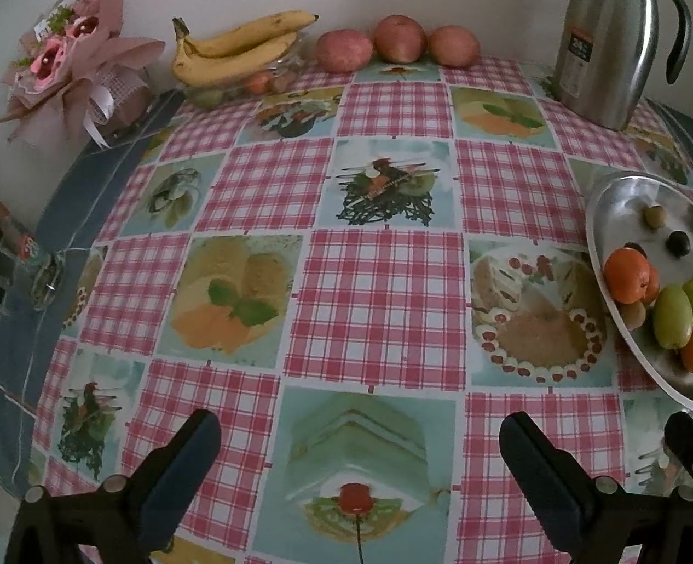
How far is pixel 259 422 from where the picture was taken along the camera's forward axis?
0.20 m

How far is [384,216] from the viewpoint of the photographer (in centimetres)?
27.1

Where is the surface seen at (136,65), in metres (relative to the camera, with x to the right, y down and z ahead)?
(-0.287, -0.304, 0.323)

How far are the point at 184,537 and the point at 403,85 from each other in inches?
19.85

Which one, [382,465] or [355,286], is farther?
[355,286]

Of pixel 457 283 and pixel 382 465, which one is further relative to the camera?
pixel 457 283

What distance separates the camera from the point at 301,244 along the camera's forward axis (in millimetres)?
271

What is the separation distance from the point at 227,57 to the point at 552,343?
50.8 cm

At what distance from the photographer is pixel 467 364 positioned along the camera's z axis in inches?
8.02

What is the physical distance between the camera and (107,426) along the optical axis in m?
0.21

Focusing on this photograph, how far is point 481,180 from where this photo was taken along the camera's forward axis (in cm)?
27.7

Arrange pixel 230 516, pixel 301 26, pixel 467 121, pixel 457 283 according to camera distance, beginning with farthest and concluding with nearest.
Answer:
pixel 301 26, pixel 467 121, pixel 457 283, pixel 230 516

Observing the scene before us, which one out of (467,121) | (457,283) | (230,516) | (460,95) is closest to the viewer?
(230,516)

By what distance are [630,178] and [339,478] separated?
1.161ft

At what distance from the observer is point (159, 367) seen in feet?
0.77

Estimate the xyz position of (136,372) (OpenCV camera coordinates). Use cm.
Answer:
(-17.8, 7.2, 23.7)

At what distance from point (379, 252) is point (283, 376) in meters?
0.12

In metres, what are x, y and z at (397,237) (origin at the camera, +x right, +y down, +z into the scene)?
(0.039, -0.035, 0.260)

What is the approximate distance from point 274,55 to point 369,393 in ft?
1.39

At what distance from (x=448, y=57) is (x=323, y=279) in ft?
1.21

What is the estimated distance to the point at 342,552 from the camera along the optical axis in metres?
0.15

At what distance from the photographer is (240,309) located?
0.25m

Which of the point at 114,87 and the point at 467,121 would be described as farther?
the point at 114,87
